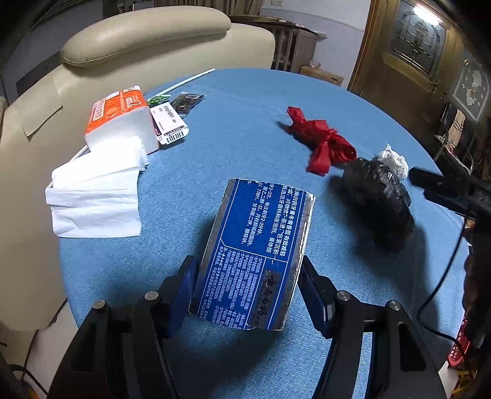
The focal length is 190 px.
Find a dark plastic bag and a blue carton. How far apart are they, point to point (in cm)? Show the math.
Dark plastic bag: pixel (376, 190), depth ≈ 16.1 cm
Blue carton: pixel (249, 269), depth ≈ 10.1 cm
Offset across the image ≈ 14.4 cm
Depth offset = 16.1 - 10.1 = 6.0 cm
Straight-line distance = sqrt(offset across the image^2 + depth offset^2) = sqrt(14.4^2 + 6.0^2) = 15.6 cm
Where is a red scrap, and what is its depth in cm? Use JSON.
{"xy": [331, 147], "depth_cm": 23.5}
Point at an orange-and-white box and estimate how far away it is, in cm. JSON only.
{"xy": [121, 115], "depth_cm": 16.2}
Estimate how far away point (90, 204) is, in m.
0.148
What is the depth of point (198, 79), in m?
0.421
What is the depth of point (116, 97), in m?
0.190
